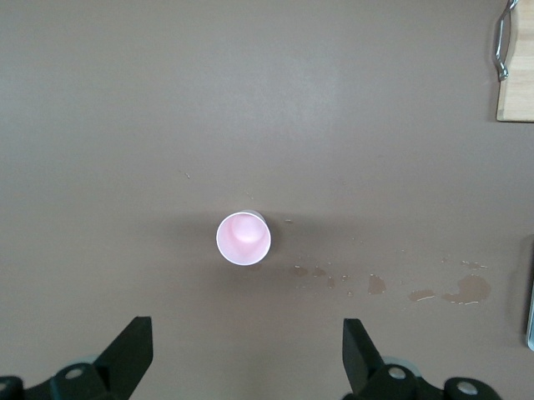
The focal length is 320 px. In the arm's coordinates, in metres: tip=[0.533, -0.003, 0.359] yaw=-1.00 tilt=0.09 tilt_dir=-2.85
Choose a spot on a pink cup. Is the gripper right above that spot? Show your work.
Pink cup: at (244, 235)
Spot straight below the gripper: (269, 202)
Gap right in the picture ≈ -0.042 m
Gap up in the picture ≈ -0.053 m
Picture right, in the arm's axes = (cos(yaw), sin(yaw)) = (cos(-1.00), sin(-1.00)) = (0.540, -0.841)
Picture up, in the arm's axes = (-sin(yaw), cos(yaw)) = (0.841, 0.540)
Move = gap right * picture right + gap up * picture up = -0.042 * (0.540, -0.841) + (-0.053) * (0.841, 0.540) = (-0.067, 0.007) m
New position = tip + move = (0.533, -0.003) + (-0.067, 0.007) = (0.466, 0.004) m
Length of the move = sqrt((-0.067)^2 + 0.007^2) = 0.067 m
Lined up (within 0.02 m)? 0.067 >= 0.02, so no
